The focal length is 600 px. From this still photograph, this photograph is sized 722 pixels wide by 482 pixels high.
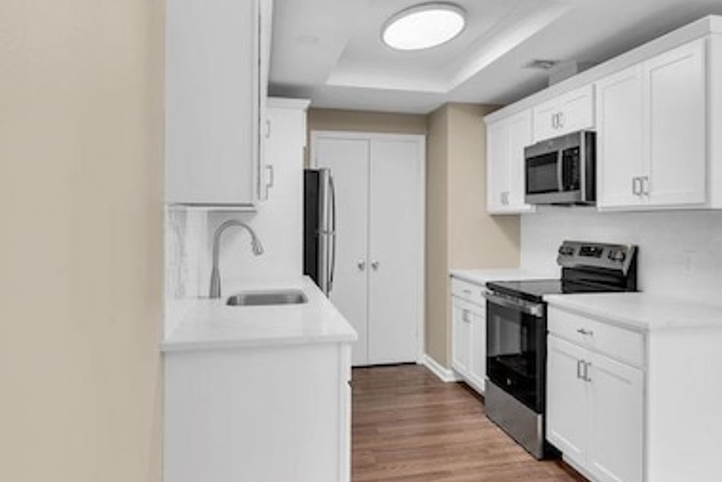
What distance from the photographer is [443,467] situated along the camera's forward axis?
326 cm

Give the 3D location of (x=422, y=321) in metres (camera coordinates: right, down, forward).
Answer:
(0.60, 0.75, 5.59)

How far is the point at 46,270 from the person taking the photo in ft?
3.02

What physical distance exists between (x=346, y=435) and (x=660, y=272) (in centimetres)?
208

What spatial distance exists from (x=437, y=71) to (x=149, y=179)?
10.3 feet

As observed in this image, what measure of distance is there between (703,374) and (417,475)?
152cm

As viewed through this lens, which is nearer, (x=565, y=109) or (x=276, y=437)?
(x=276, y=437)

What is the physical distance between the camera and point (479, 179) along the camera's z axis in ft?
16.4

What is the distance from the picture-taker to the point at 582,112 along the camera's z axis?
343cm

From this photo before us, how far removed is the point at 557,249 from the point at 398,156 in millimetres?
1806

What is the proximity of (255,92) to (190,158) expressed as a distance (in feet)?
1.06

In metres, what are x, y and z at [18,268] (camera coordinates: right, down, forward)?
(-0.43, 0.03, 0.81)

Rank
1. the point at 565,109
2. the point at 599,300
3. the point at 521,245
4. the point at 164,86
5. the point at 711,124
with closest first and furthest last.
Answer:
the point at 164,86 → the point at 711,124 → the point at 599,300 → the point at 565,109 → the point at 521,245

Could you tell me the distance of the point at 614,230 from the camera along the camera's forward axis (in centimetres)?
368

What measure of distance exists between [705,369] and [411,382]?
9.13 feet

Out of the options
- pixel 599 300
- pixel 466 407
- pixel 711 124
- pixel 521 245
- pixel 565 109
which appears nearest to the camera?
pixel 711 124

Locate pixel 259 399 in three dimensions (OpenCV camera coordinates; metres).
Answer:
(-0.35, 0.55, 2.17)

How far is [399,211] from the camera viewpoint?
18.2 ft

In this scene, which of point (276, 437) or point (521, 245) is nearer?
point (276, 437)

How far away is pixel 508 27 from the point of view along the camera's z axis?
3444 mm

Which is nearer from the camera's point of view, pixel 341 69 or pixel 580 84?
pixel 580 84

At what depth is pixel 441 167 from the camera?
16.7 feet

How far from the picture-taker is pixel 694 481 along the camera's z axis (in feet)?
8.16
